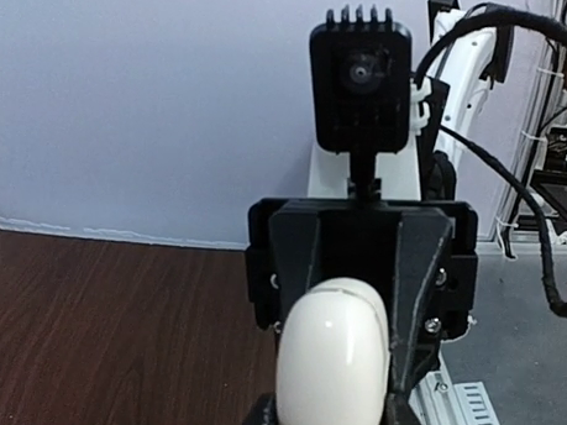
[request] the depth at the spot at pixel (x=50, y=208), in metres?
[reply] Approximately 0.707 m.
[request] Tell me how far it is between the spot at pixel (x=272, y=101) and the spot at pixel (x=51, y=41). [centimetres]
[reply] Approximately 37.8 cm.
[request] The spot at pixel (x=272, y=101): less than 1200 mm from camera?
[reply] Yes.
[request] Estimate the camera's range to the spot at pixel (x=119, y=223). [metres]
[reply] Approximately 0.716 m.
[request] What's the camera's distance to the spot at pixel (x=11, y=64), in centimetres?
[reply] Approximately 57.8 cm.
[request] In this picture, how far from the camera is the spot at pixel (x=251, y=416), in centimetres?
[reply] Approximately 8.2 cm.
